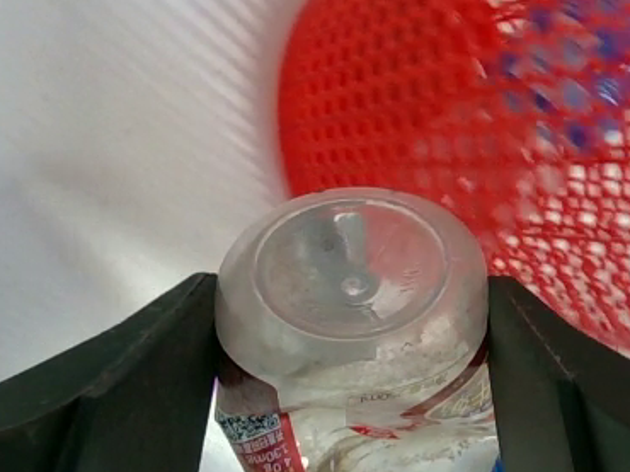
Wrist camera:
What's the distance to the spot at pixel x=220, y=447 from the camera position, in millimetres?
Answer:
Close to 269 millimetres.
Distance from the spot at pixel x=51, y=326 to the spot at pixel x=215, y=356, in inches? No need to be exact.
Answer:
4 inches
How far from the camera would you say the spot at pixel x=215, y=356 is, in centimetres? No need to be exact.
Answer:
It's 14 centimetres away.
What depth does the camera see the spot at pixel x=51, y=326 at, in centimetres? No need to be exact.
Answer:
Roughly 23 centimetres from the viewpoint.
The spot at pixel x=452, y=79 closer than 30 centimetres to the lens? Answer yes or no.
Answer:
Yes
